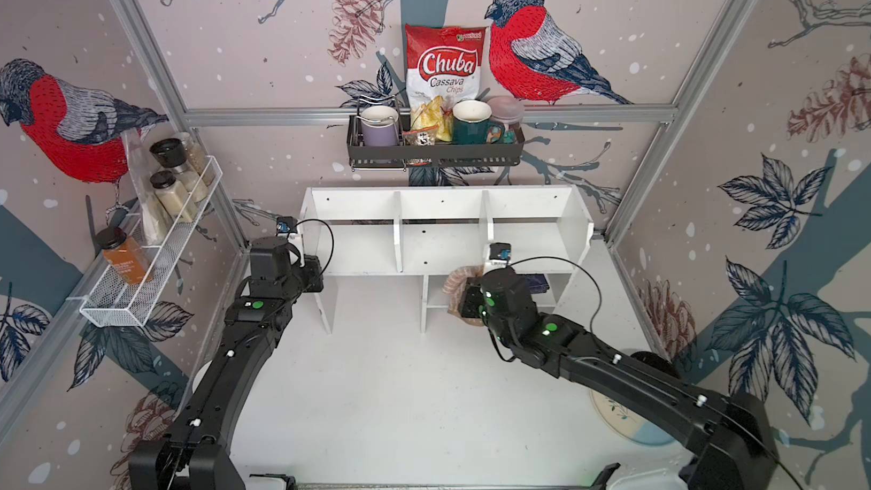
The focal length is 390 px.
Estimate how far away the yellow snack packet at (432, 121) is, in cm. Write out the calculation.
Edges: (432, 98), (432, 144)
Physical span ≈ 9.5 cm
Apparent span = 144 - 98 = 46 px
Depth = focal length × physical span / apparent span = 390 × 9.5 / 46 = 80.5 cm
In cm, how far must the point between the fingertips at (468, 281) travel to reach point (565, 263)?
19.4
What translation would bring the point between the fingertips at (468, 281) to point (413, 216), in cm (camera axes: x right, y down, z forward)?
-11.3, -14.4, 7.4
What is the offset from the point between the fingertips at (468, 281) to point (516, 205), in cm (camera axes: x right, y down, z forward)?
11.6, -16.9, 6.0
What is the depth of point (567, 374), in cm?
54.9
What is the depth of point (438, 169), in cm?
113.1
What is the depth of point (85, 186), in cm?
69.8
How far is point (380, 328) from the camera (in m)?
1.013
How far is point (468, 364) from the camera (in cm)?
95.8
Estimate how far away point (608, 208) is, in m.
1.242
